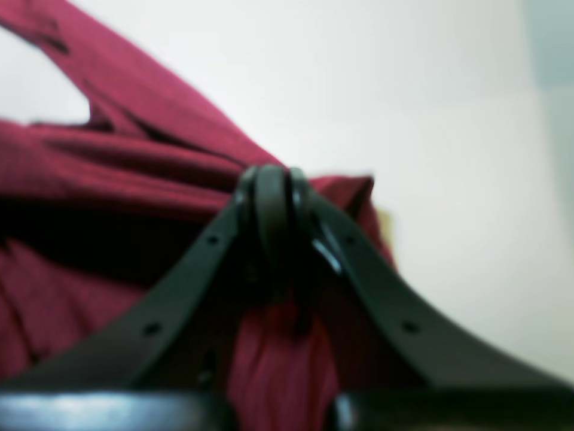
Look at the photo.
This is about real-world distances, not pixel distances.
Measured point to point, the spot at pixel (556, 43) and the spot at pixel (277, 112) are 8.5 in apart.
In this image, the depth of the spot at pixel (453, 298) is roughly 6.5 in.
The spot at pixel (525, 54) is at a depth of 9.4 in.
